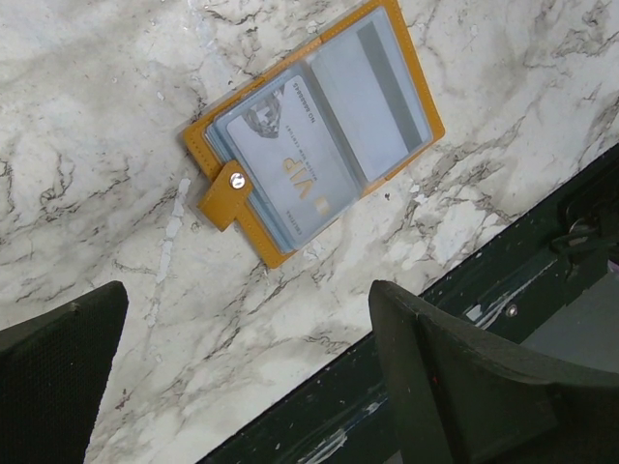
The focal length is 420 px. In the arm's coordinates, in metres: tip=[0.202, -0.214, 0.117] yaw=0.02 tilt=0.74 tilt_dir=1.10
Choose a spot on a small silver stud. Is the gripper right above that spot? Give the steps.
Small silver stud: pixel (237, 179)
Going straight down, the gripper lands at: (180, 229)
Gap right in the picture ~ 0.029 m
Gap up in the picture ~ 0.029 m
Picture right, in the arm's axes = (cos(yaw), sin(yaw)) = (cos(0.02), sin(0.02)) = (1.000, 0.020)
Picture up, in the arm's axes = (-sin(yaw), cos(yaw)) = (-0.020, 1.000)
Move = gap right * picture right + gap up * picture up = 0.029 * (1.000, 0.020) + 0.029 * (-0.020, 1.000) = (0.028, 0.030) m
New position = tip + move = (0.202, -0.214) + (0.028, 0.030) = (0.230, -0.184) m
Length of the move = sqrt(0.028**2 + 0.030**2) = 0.041 m
Lined up (within 0.02 m)? 0.041 >= 0.02, so no
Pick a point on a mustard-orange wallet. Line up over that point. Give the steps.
Mustard-orange wallet: pixel (325, 126)
Going straight down, the gripper lands at: (180, 229)
Gap right in the picture ~ 0.087 m
Gap up in the picture ~ 0.059 m
Picture right, in the arm's axes = (cos(yaw), sin(yaw)) = (cos(0.02), sin(0.02)) = (1.000, 0.020)
Picture up, in the arm's axes = (-sin(yaw), cos(yaw)) = (-0.020, 1.000)
Move = gap right * picture right + gap up * picture up = 0.087 * (1.000, 0.020) + 0.059 * (-0.020, 1.000) = (0.086, 0.061) m
New position = tip + move = (0.202, -0.214) + (0.086, 0.061) = (0.288, -0.153) m
Length of the move = sqrt(0.086**2 + 0.061**2) = 0.105 m
Already lined up (within 0.02 m)? 0.105 >= 0.02, so no
